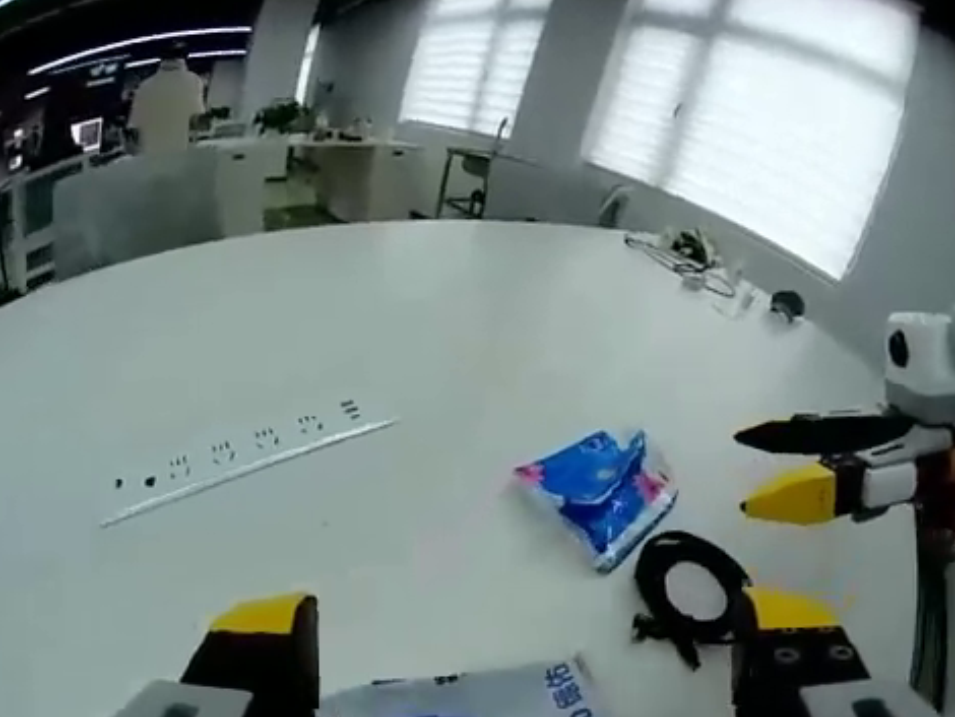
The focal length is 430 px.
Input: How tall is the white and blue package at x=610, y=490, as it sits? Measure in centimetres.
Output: 3.4
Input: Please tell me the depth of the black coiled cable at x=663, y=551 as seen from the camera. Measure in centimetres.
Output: 32.1
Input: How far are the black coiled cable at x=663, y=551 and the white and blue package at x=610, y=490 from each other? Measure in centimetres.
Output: 6.7
